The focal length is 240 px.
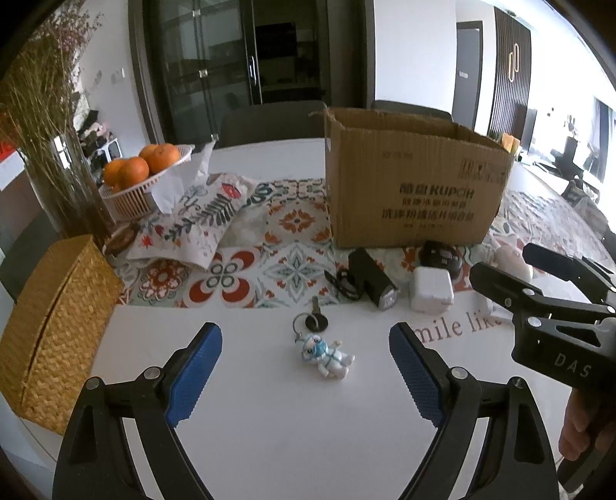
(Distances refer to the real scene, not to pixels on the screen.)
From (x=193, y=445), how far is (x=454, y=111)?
4276 millimetres

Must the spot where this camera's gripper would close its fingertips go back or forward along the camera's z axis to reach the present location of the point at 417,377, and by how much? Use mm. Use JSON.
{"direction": "back", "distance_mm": 53}

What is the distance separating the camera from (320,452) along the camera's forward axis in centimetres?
14.3

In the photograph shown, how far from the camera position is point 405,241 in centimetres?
28.4

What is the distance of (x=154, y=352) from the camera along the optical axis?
0.21 metres

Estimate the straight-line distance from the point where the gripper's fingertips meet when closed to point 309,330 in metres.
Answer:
0.10

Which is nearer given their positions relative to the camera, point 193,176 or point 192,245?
point 192,245

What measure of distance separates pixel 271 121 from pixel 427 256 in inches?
26.10

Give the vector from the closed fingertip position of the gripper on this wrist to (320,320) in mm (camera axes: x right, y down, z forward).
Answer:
(15, 24, 97)

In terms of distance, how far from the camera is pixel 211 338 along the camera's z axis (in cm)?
10.1

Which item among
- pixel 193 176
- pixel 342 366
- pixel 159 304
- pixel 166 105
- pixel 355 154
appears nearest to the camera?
pixel 342 366

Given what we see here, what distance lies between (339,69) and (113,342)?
180.3cm

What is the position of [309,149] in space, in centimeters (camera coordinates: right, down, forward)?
(1.0, -29.6, 57.9)

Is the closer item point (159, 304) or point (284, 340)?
point (284, 340)

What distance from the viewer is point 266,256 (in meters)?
0.30

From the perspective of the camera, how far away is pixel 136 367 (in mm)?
192

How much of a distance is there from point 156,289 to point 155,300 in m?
0.02

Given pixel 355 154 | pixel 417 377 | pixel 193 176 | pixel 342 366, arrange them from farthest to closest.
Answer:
1. pixel 193 176
2. pixel 355 154
3. pixel 342 366
4. pixel 417 377

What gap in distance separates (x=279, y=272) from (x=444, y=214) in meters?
0.21

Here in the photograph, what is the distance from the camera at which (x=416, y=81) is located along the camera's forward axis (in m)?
1.07

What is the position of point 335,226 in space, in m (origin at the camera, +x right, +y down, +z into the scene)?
(0.036, -0.042, 0.285)

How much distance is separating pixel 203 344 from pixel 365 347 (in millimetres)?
160

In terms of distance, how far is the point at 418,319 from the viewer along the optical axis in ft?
0.73

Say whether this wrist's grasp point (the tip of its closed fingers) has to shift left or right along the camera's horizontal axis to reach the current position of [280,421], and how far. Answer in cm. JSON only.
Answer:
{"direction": "left", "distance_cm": 2.1}

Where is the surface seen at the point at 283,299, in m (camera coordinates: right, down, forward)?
(-0.024, 0.041, 0.252)

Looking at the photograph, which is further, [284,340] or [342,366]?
[284,340]

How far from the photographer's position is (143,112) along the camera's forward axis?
1117 millimetres
